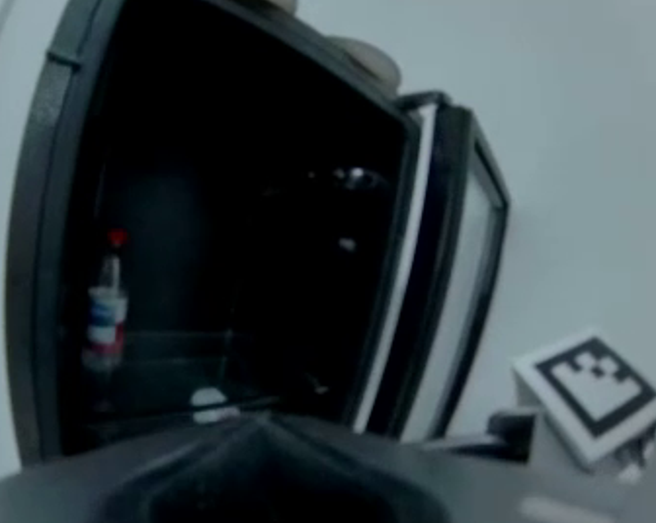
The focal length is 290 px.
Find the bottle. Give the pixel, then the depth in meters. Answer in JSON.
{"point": [104, 321], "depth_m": 0.34}
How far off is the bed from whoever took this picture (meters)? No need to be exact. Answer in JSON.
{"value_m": null}
